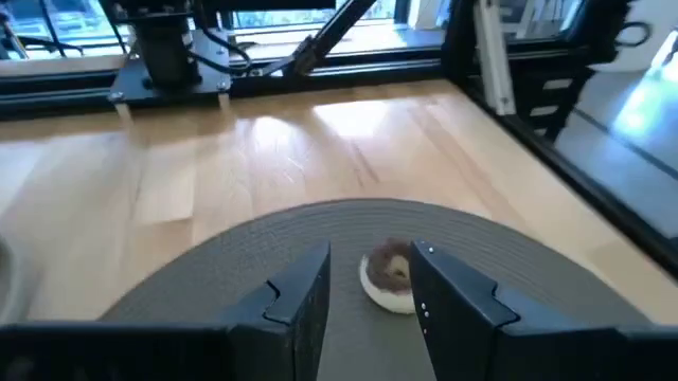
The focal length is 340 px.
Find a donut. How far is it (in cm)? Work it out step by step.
Position in the image: (389, 277)
Edge pixels: (382, 245), (388, 310)
Span in pixels = √((388 - 382)² + (310 - 245)²) = 65 px
Actual span ≈ 4.0 cm
Distance = focal length × actual span / span in pixels = 340 × 4.0 / 65 = 20.9 cm
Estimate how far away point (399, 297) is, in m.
0.209
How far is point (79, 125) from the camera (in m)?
0.358
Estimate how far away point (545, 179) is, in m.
0.314
